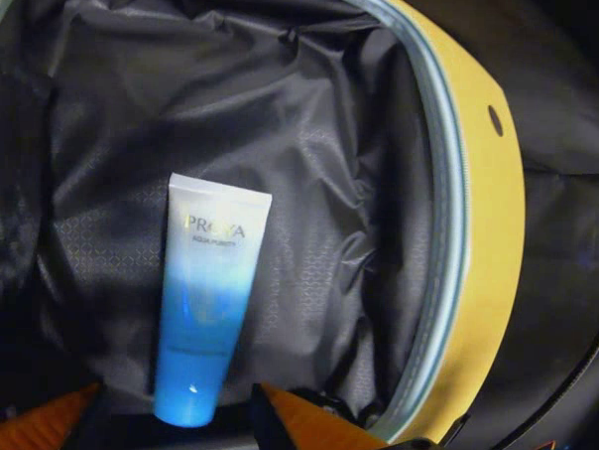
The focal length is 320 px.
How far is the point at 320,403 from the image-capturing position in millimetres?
179

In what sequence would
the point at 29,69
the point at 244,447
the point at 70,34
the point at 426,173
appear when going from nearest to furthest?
the point at 29,69, the point at 70,34, the point at 244,447, the point at 426,173

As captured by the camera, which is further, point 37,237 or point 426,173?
point 426,173

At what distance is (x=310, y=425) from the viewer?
0.329 feet

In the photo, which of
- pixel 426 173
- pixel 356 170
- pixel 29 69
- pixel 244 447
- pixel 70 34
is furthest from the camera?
pixel 356 170

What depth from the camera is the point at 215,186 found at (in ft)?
0.454

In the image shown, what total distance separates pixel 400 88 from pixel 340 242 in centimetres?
11.3

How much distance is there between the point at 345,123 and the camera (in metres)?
0.188

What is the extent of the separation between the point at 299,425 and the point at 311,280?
0.302 feet

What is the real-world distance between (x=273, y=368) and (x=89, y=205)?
141mm

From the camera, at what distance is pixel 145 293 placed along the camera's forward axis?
0.411ft

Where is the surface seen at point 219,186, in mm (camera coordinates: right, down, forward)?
(-35, -20, 140)

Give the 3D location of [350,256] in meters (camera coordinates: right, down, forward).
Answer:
(0.031, 0.020, 0.190)

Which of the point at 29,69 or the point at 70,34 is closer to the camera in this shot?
the point at 29,69

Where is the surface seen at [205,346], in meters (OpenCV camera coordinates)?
(-0.039, 0.060, 0.125)

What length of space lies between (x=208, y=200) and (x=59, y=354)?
0.105 meters

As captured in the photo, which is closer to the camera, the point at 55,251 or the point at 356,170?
the point at 55,251

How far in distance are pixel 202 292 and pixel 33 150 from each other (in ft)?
0.325

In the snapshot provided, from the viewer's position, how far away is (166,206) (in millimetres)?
129

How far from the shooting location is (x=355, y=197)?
192 mm

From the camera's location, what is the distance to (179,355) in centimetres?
12.1

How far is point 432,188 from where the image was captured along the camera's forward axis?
0.537 ft

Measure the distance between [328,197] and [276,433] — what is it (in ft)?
0.451
